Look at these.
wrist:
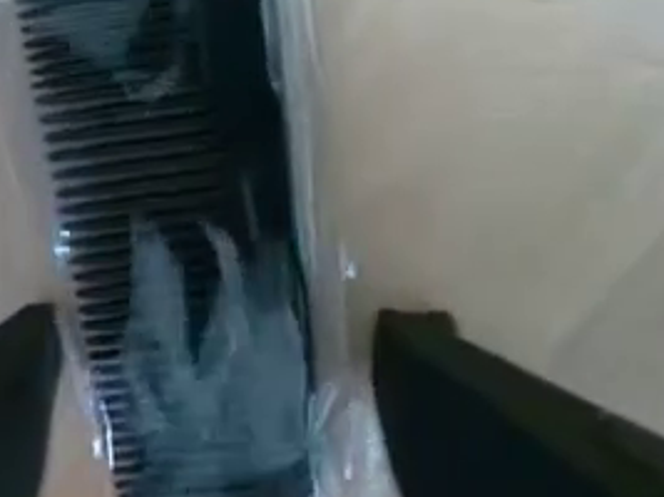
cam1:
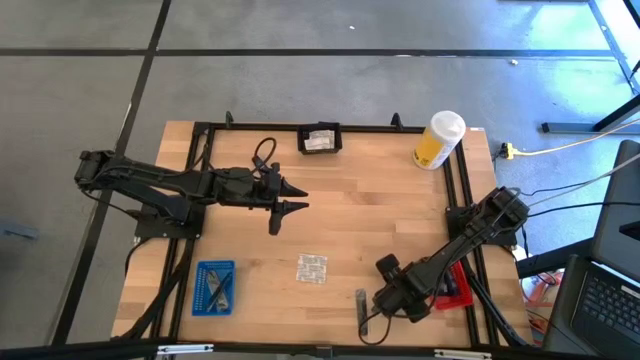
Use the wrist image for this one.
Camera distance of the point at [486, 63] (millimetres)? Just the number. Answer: 91
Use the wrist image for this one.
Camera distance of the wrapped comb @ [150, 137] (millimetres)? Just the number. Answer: 81
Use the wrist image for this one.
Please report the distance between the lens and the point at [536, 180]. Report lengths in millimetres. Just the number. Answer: 98
